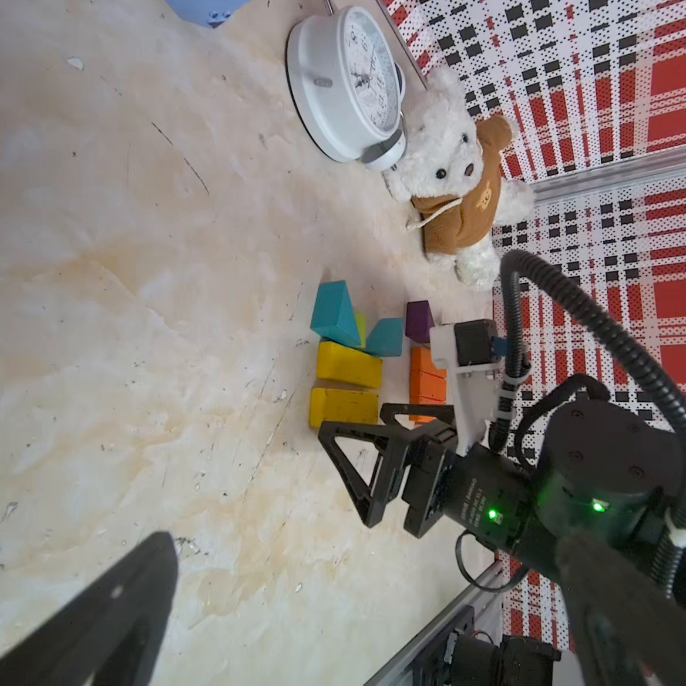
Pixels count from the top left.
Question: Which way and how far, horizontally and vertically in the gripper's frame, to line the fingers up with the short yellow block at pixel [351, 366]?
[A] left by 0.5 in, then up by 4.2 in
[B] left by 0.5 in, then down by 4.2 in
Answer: B

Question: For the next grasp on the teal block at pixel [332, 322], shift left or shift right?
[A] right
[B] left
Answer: B

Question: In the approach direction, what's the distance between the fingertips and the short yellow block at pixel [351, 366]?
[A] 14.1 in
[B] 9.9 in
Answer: B

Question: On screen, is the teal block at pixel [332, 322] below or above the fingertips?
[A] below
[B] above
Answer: B

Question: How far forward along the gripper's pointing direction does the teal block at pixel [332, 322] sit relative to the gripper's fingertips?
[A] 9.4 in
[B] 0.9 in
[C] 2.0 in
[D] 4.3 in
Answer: A

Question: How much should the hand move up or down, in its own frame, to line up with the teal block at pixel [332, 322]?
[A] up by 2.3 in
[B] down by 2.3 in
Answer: B

